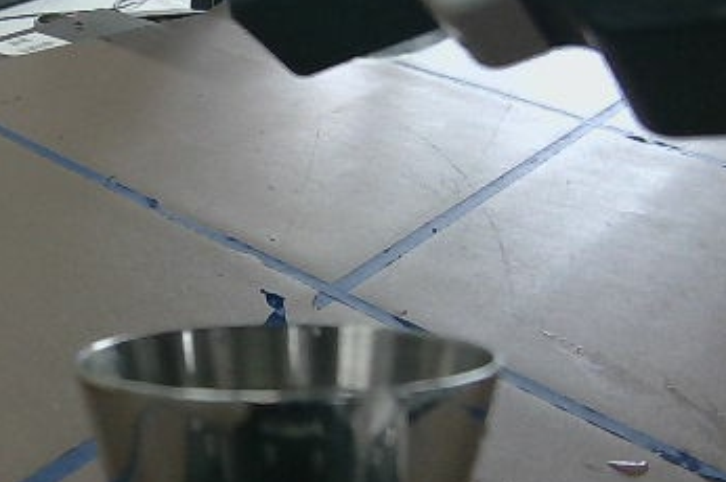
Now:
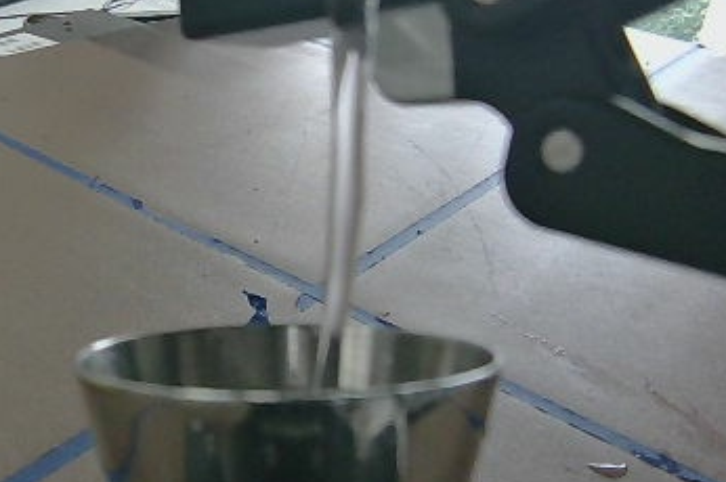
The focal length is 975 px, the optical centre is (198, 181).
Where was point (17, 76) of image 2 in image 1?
[31, 76]
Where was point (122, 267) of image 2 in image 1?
[139, 266]
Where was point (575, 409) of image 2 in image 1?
[595, 407]
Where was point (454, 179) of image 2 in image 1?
[468, 177]
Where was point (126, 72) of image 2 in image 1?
[139, 71]
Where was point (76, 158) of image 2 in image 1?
[91, 157]
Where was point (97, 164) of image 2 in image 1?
[112, 163]
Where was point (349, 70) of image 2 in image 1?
moved
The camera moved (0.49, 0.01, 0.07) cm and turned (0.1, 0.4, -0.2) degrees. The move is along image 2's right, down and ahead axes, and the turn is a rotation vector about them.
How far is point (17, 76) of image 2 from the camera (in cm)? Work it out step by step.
In image 1: (31, 76)
Lens distortion: small
Without the rotation = (31, 76) rotated by (-0.1, -0.4, 0.2) degrees = (24, 77)
Disparity in x = 24 − 17 = 7 px, too small to triangulate
Depth by eye ≈ 78.8 cm
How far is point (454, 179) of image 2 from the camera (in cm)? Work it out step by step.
In image 1: (468, 177)
Lens distortion: small
Without the rotation = (468, 177) rotated by (-0.1, -0.4, 0.2) degrees = (461, 180)
Disparity in x = 461 − 454 = 7 px, too small to triangulate
Depth by eye ≈ 69.1 cm
